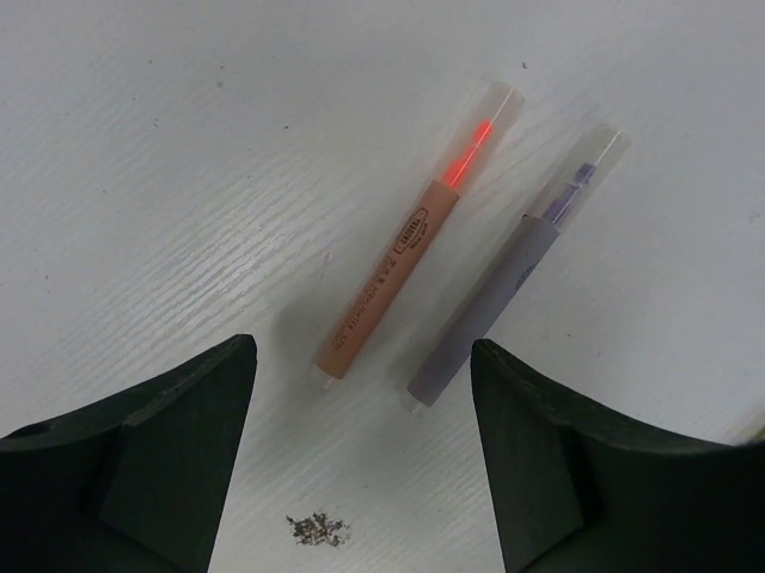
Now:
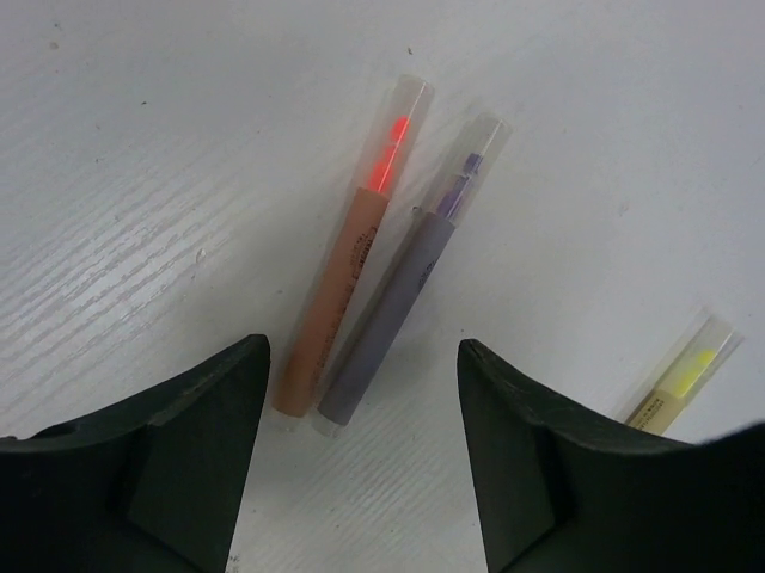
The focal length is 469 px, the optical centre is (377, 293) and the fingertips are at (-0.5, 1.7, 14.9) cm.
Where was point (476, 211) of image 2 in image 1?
[585, 218]
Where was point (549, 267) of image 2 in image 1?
[664, 275]
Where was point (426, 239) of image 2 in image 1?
[528, 243]
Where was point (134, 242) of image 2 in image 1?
[274, 246]
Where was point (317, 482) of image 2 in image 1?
[421, 465]
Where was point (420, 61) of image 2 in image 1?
[533, 74]
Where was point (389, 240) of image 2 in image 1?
[492, 242]
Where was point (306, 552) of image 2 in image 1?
[411, 529]
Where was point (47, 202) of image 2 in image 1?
[209, 212]
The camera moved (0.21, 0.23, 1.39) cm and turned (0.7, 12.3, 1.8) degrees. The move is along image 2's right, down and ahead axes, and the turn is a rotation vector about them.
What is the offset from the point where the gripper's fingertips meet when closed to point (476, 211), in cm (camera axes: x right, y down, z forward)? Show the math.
Match in image 1: (585, 218)
Lens distortion: small
Corrected for the turn = (585, 218) rotated by (-0.7, -12.3, -1.8) degrees = (471, 224)
Disparity in y = 224 - 211 = 13 px
Pixels from centre = 224 - 293 = -69 px
Depth = (focal length × move down - pixels from centre × move ahead) / disparity = (469 × 0.23 - (-69) × 1.39) / 13 = (107.87 - (-95.91)) / 13 = 203.78 / 13 = 15.7 cm
Right of the camera = (x - centre x) × depth / focal length = (476 - 377) × 15.7 / 469 = 3.3 cm
Down from the camera = (y - centre y) × depth / focal length = (211 - 293) × 15.7 / 469 = -2.7 cm
Offset = (right, down, depth) - fingertips = (3.3, -2.7, 15.7) - (-0.5, 1.7, 14.9) = (3.8, -4.4, 0.8) cm
Between the fingers? no
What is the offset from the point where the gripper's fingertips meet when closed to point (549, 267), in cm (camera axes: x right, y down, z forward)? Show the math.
Match in image 1: (664, 275)
Lens distortion: small, but the point shifts too little to triangulate reliably
Depth by eye ≈ 17.2 cm
Right of the camera = (x - centre x) × depth / focal length = (549 - 377) × 17.2 / 469 = 6.3 cm
Down from the camera = (y - centre y) × depth / focal length = (267 - 293) × 17.2 / 469 = -1.0 cm
Offset = (right, down, depth) - fingertips = (6.3, -1.0, 17.2) - (-0.5, 1.7, 14.9) = (6.8, -2.7, 2.3) cm
Between the fingers? no
